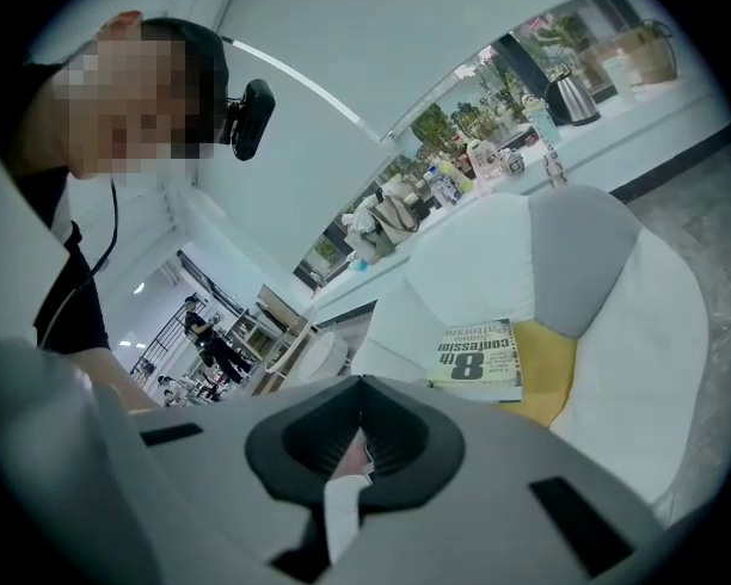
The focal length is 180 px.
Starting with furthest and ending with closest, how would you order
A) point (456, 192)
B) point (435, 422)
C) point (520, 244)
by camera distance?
point (456, 192) > point (520, 244) > point (435, 422)

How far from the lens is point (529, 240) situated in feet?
1.11

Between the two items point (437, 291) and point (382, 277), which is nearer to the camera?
point (437, 291)

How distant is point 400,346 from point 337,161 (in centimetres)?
107.8

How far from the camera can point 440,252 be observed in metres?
0.56

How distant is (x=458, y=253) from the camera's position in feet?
1.65

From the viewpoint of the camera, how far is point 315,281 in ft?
6.65

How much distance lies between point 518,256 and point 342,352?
1.21 metres

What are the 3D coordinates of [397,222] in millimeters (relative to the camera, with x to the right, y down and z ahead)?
(163, -362, 888)

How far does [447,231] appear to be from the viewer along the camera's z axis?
1.771 ft

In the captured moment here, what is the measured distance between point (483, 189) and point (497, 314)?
561 millimetres

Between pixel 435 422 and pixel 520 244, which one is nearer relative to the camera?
pixel 435 422

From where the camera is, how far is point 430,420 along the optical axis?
0.193ft

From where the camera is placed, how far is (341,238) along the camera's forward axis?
146.5cm

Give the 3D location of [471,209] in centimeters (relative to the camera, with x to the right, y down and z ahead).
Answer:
(32.3, -25.3, 47.5)

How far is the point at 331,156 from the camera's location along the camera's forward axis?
934 millimetres

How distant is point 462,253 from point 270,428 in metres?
0.57
